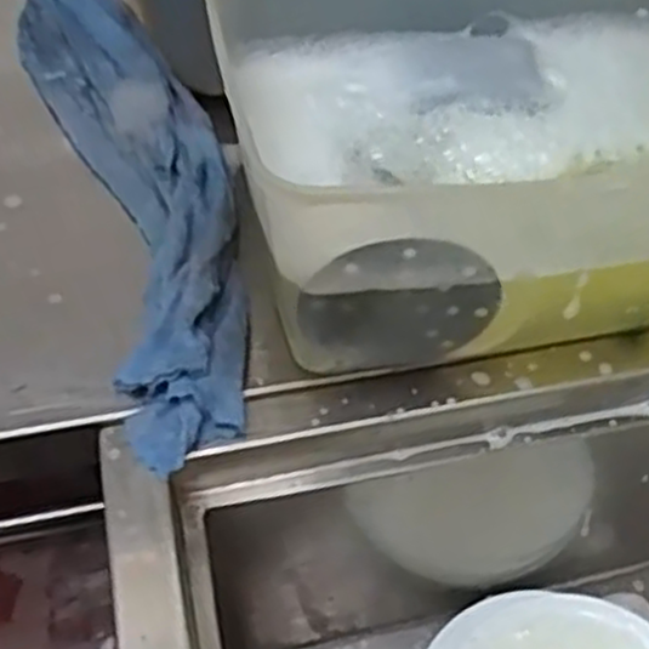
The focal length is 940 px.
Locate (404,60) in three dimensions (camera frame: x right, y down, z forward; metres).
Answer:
(0.056, -0.178, 0.644)

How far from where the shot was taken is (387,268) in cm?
50.5

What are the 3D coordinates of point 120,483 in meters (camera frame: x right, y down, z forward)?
(-0.112, 0.089, 0.541)

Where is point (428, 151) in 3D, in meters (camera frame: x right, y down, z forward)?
(0.067, -0.109, 0.596)

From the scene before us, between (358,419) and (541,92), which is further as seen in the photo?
(541,92)

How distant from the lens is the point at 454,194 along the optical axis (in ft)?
1.531

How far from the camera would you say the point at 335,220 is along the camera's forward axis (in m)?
0.473

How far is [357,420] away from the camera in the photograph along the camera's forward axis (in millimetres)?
566

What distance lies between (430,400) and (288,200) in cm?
16.8

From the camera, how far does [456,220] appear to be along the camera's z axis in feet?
1.575

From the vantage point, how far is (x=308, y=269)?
0.504 m

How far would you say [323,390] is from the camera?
1.911ft

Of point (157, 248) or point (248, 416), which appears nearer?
point (248, 416)

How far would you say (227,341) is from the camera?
1.919 feet

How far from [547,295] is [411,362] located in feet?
0.311

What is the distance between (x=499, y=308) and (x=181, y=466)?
203 mm

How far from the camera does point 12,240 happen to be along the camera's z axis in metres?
0.675

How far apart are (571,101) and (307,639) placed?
0.436 meters

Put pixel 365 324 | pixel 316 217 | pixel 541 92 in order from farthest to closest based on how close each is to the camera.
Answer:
pixel 541 92 > pixel 365 324 > pixel 316 217

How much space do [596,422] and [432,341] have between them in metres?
0.128

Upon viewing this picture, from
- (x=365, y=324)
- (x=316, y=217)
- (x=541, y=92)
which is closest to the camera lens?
(x=316, y=217)

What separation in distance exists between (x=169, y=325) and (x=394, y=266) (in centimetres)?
16.1

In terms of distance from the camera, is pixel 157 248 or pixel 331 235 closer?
pixel 331 235
